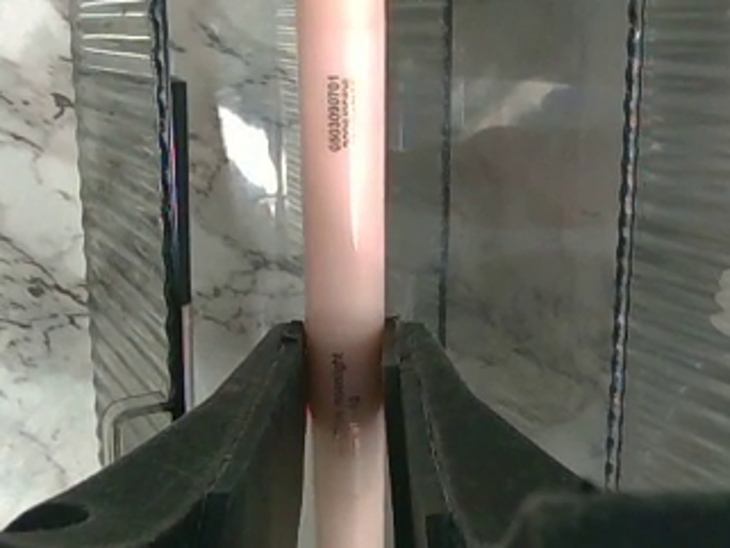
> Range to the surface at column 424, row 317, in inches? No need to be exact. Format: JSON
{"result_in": 11}
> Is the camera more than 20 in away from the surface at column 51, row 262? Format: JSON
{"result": false}
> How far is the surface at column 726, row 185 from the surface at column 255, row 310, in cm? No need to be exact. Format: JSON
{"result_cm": 14}
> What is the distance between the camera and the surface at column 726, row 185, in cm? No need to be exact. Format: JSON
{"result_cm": 13}
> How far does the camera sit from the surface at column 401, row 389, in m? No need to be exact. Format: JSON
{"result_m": 0.11}
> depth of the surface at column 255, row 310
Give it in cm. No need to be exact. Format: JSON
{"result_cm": 24}
